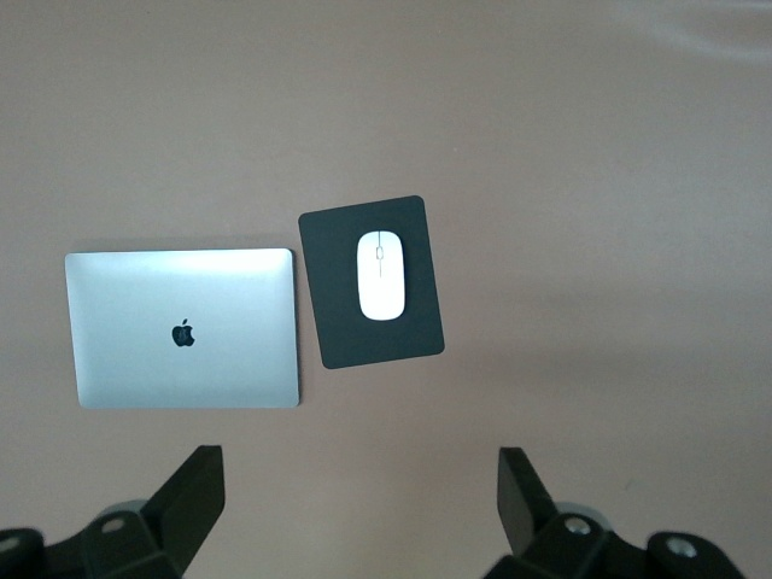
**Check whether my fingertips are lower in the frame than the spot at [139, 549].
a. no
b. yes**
a

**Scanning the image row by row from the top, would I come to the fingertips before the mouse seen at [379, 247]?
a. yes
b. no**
b

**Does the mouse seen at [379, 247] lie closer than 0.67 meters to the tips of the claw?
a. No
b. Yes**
b

